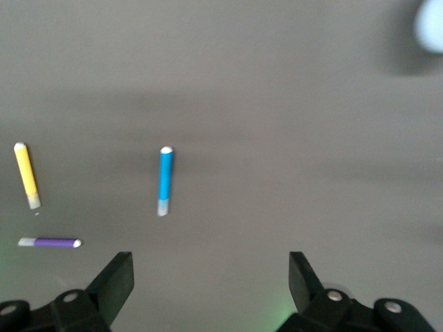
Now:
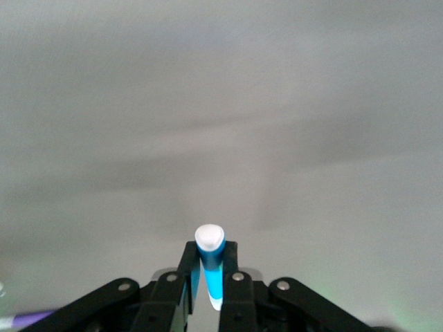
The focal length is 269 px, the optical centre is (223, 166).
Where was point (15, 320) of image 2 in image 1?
[36, 241]
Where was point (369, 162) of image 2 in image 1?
[312, 146]
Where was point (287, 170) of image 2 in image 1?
[256, 142]
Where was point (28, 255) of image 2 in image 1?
[68, 180]
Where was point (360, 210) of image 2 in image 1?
[307, 187]
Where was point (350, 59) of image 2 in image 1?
[297, 71]
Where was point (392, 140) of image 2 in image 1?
[326, 132]
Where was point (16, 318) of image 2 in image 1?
[36, 240]
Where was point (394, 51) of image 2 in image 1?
[323, 71]
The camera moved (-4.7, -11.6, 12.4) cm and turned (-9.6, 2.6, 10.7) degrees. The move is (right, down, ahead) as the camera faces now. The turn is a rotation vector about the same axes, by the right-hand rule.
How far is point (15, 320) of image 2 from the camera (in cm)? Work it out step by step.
In image 1: (36, 241)
Lens distortion: small
Without the rotation = (36, 241) rotated by (9.6, -2.6, -10.7) degrees = (39, 230)
Parallax in y = 230 - 320 = -90 px
Pixels from centre = 230 - 166 = 64 px
Depth = (focal length * move down - pixels from centre * move ahead) / parallax = (269 * (-11.6) - 64 * 12.4) / (-90) = (-3120.4 - 793.6) / (-90) = -3914 / (-90) = 43.5 cm
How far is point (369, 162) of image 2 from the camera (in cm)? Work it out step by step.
In image 1: (312, 146)
Lens distortion: small
Without the rotation = (312, 146) rotated by (9.6, -2.6, -10.7) degrees = (292, 85)
Parallax in x = 292 - 369 = -77 px
Pixels from centre = 292 - 223 = 69 px
Depth = (focal length * move right - pixels from centre * move ahead) / parallax = (269 * (-4.7) - 69 * 12.4) / (-77) = (-1264.3 - 855.6) / (-77) = -2119.9 / (-77) = 27.5 cm
